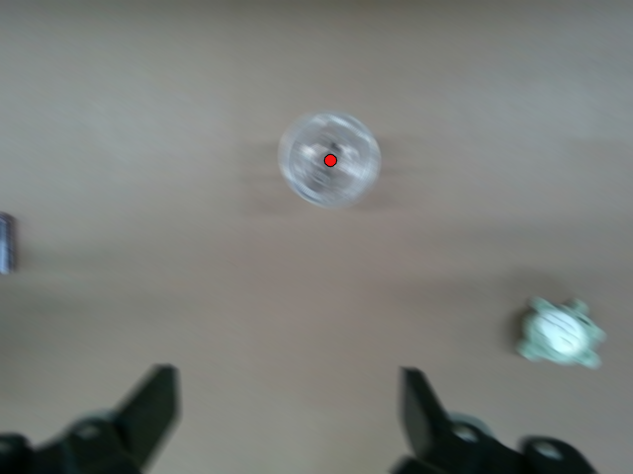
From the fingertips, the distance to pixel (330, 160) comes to 27.7cm.
